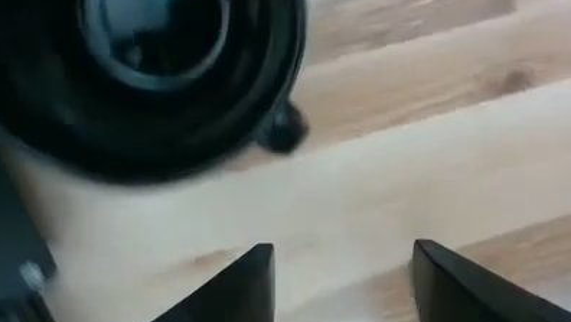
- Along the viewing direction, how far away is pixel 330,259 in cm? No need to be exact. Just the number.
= 28
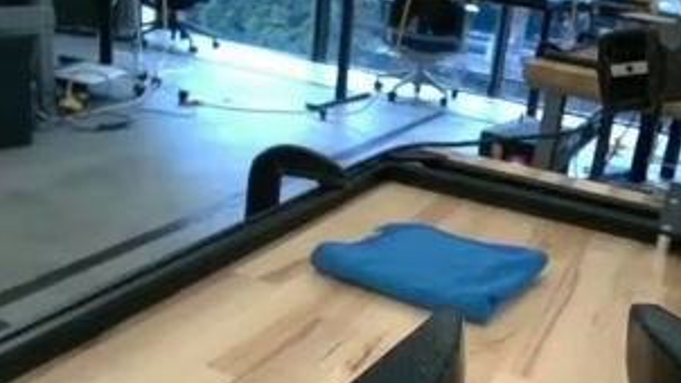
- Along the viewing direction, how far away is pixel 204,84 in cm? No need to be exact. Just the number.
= 487
